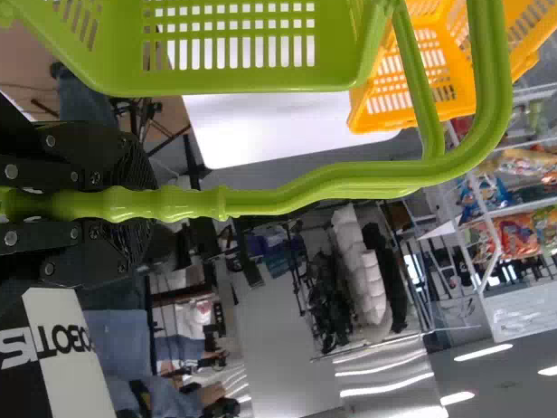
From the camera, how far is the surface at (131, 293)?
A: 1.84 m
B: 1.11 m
B
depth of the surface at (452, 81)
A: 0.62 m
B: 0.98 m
A
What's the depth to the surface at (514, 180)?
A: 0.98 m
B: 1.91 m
B
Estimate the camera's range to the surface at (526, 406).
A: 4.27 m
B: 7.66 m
A
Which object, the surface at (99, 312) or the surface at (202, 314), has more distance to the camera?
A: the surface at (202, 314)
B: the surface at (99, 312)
A
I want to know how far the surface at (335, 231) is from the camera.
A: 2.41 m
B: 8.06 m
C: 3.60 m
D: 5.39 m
C
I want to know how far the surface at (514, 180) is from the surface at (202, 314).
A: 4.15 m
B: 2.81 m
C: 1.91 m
C
